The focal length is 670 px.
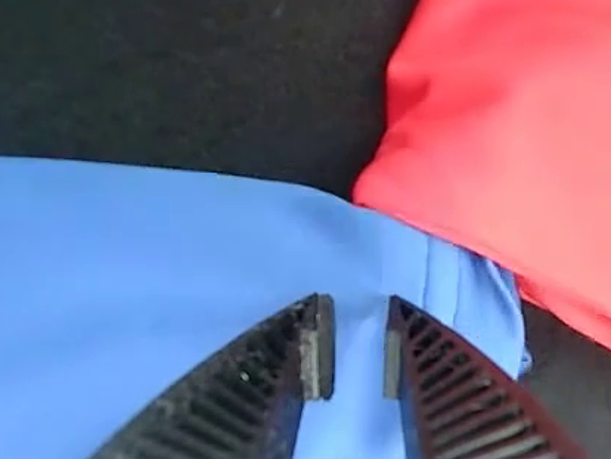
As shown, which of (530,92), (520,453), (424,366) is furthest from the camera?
(530,92)

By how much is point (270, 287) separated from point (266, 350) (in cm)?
5.1

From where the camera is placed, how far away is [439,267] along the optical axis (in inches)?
6.40

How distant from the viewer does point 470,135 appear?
0.153 metres

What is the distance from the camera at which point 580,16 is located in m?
0.157

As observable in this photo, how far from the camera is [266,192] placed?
0.572 feet

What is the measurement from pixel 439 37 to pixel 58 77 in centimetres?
9.8

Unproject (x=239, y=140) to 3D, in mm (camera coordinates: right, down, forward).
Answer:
(-17, -23, 176)

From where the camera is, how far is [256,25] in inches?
6.70

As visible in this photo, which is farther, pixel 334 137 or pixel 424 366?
pixel 334 137

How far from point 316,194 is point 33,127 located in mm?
76

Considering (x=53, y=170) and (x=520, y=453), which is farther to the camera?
(x=53, y=170)

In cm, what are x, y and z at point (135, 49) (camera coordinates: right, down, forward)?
(-4.3, -4.6, 17.4)

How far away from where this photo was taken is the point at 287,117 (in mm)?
174

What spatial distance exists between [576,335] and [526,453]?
0.103 meters

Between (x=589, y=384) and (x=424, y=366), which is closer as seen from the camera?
(x=424, y=366)

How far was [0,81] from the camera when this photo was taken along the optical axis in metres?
0.177

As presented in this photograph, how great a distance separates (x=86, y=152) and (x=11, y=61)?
1.15 inches

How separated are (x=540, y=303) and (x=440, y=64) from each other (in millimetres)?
67

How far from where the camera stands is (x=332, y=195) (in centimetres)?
17.5

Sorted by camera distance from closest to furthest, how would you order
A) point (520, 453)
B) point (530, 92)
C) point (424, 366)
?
point (520, 453)
point (424, 366)
point (530, 92)

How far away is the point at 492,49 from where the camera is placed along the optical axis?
0.159 m

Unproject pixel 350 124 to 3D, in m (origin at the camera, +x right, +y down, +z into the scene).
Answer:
(0.012, -0.027, 0.174)
